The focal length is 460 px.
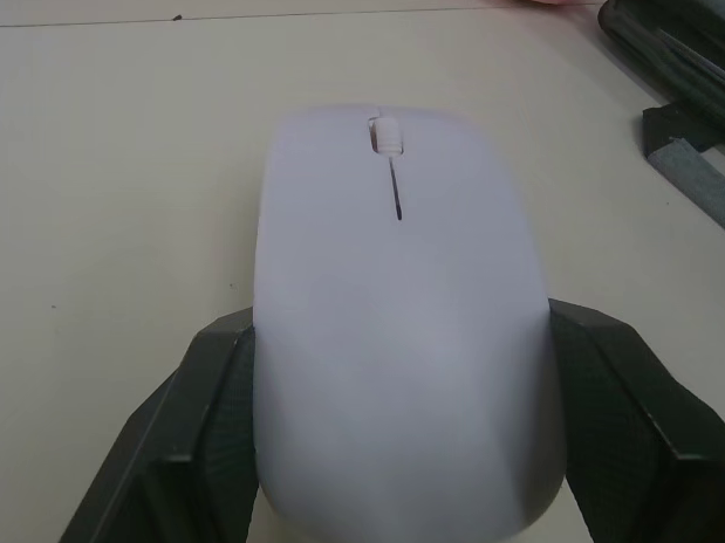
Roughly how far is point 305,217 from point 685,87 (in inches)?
10.39

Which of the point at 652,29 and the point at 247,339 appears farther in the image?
the point at 652,29

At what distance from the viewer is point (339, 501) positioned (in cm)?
7.3

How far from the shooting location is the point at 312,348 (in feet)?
0.263

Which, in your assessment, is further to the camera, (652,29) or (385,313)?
(652,29)

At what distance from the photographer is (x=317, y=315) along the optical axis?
8.3cm

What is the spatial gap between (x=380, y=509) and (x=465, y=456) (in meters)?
0.016

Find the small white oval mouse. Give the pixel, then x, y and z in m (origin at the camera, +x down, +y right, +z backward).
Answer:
(397, 331), at (0.011, 0.006, -0.081)

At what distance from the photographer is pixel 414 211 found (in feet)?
0.326

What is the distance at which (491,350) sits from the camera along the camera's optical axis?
3.22 inches

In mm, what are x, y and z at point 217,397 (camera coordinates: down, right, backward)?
(18, -20, -65)

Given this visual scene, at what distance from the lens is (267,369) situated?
8.0cm

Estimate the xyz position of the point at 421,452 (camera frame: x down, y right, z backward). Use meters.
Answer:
(0.029, 0.009, -0.074)

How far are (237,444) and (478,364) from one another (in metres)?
0.042

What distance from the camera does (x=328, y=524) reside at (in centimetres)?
7.4

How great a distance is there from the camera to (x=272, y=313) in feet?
0.278

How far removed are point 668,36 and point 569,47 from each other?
5.3 cm

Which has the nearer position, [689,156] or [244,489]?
[244,489]
